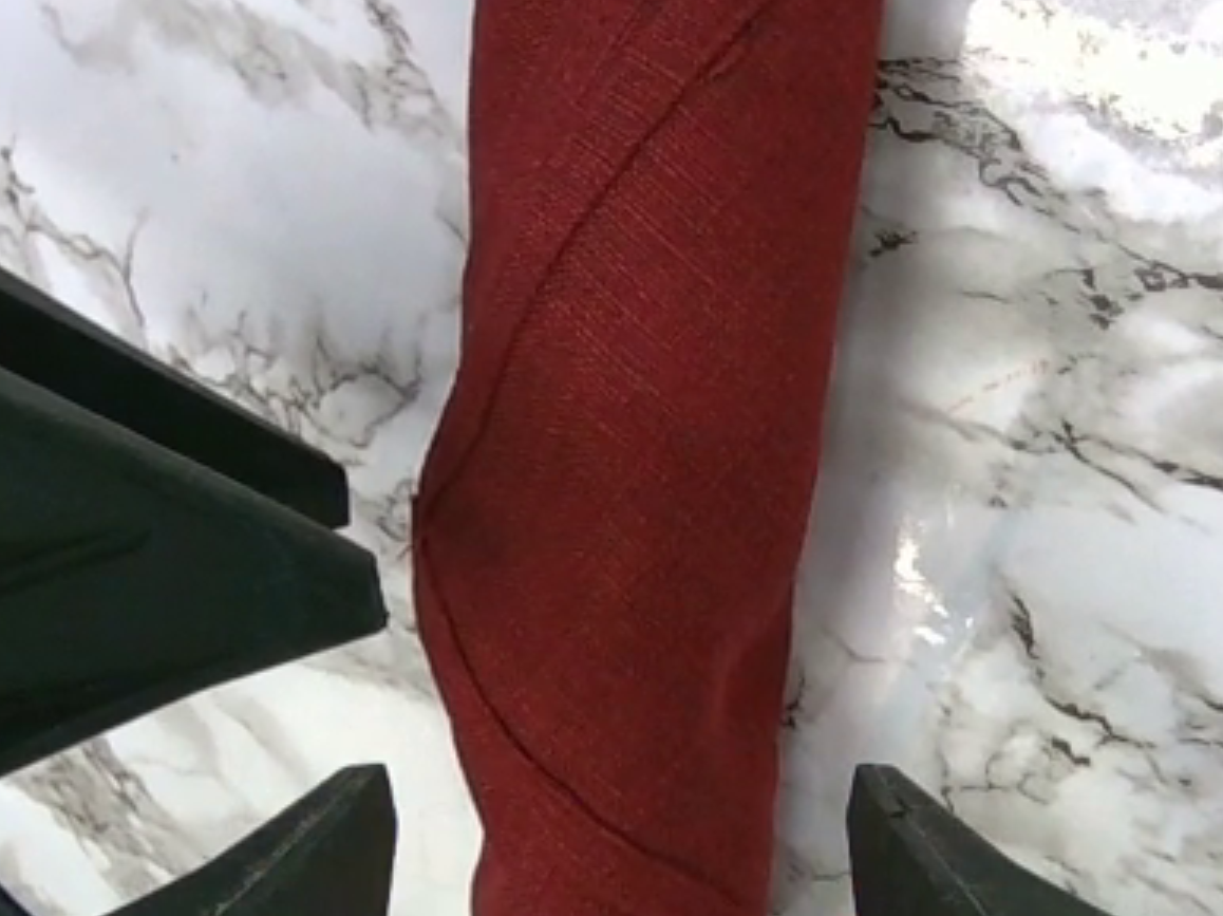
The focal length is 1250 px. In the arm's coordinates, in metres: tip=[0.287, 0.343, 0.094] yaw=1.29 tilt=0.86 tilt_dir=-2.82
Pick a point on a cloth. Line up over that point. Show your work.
Cloth: pixel (676, 17)
Where the gripper would land: (878, 672)
Error right in the picture ≈ -0.013 m
Error up in the picture ≈ 0.097 m
Picture right, in the arm's axes = (cos(yaw), sin(yaw)) = (cos(1.29), sin(1.29)) = (0.277, 0.961)
Picture up, in the arm's axes = (-sin(yaw), cos(yaw)) = (-0.961, 0.277)
Move = error right × picture right + error up × picture up = -0.013 × (0.277, 0.961) + 0.097 × (-0.961, 0.277) = (-0.097, 0.014) m
Goal = tip + move = (0.287, 0.343) + (-0.097, 0.014) = (0.190, 0.357) m
Distance to move = √((-0.097)² + 0.014²) = 0.098 m
Lined up already (within 0.02 m)? 0.098 ≥ 0.02, so no
